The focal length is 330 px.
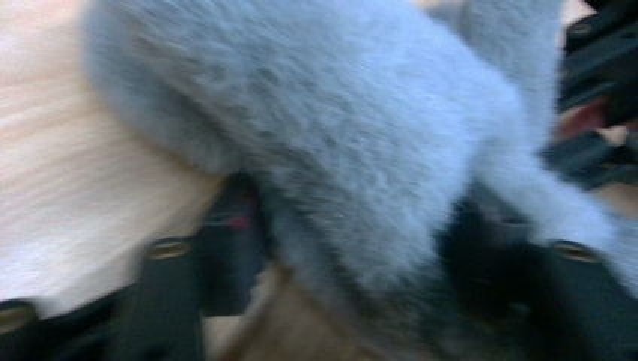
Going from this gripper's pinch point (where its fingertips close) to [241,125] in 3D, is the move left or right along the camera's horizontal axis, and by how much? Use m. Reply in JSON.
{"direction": "left", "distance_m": 0.029}

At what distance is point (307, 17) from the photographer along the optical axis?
8.0cm

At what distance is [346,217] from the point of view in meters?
0.081

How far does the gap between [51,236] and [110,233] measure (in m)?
0.014

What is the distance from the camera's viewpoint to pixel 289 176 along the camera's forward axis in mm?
83

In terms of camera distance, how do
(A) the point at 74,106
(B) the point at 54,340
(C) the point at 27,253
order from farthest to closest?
(A) the point at 74,106 → (C) the point at 27,253 → (B) the point at 54,340

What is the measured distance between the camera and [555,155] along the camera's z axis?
9.2 cm

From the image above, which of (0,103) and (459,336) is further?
(0,103)

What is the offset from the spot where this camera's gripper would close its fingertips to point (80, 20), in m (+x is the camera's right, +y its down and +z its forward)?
(-0.096, -0.066, 0.004)

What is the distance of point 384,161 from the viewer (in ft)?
0.261

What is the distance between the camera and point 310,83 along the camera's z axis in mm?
80

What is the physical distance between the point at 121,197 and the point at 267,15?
68mm

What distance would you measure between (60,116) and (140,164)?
0.095ft

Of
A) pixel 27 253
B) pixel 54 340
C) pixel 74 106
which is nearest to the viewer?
pixel 54 340

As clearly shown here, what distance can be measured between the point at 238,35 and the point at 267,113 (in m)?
0.019

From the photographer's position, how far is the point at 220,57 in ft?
0.248

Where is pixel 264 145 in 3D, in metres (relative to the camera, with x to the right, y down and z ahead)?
(-0.014, -0.009, 0.082)

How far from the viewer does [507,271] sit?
0.072m

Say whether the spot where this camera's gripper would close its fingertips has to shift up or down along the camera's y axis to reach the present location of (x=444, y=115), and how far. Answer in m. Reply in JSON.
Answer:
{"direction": "up", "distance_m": 0.025}

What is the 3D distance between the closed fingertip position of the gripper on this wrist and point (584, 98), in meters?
0.091

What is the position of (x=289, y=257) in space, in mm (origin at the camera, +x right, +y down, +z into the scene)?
(-8, 21, 88)

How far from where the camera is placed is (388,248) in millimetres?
80

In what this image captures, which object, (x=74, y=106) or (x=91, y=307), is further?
(x=74, y=106)

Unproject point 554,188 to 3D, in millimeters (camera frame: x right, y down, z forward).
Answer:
(65, 2, 90)

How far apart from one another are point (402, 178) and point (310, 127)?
0.084 ft

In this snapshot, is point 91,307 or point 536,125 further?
point 536,125

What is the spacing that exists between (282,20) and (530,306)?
0.275 feet
